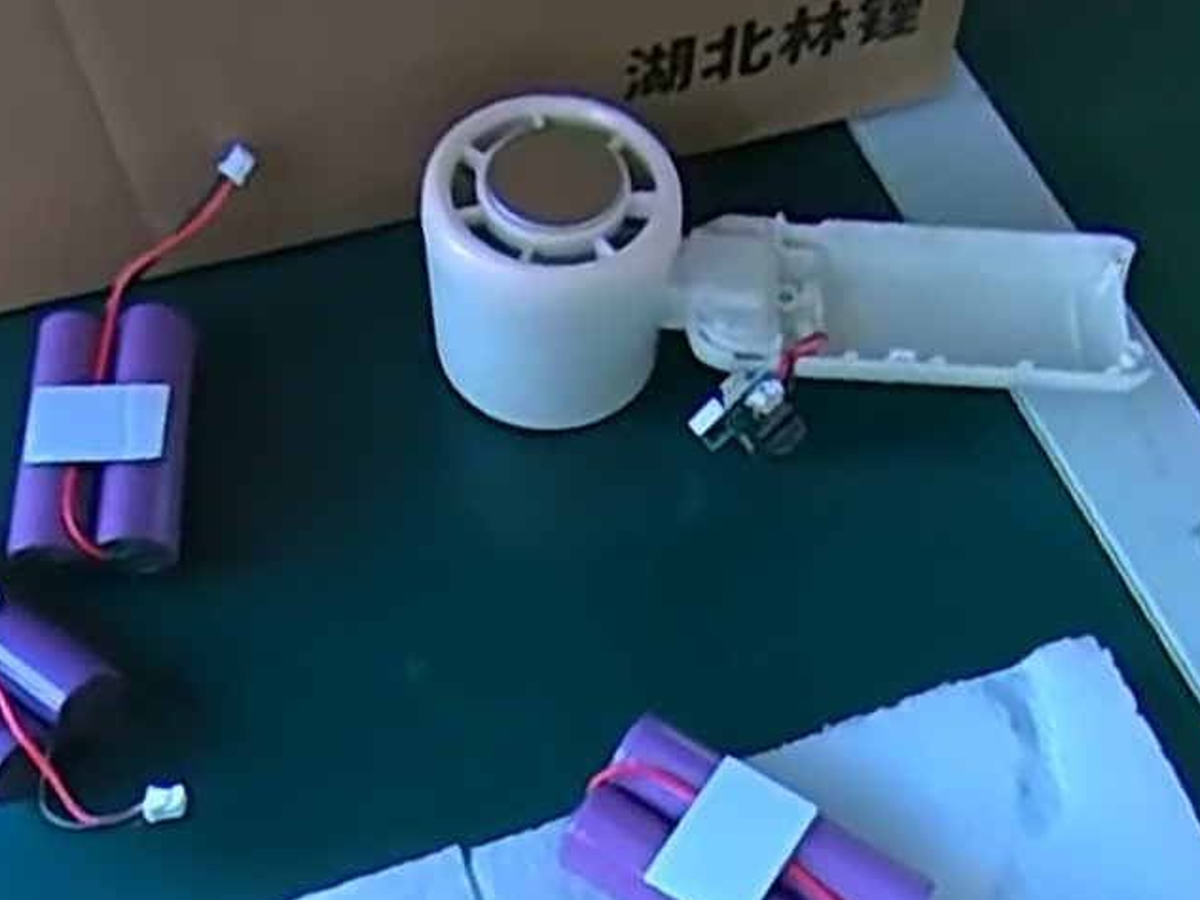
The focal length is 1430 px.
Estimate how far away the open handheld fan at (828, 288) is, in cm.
32.8
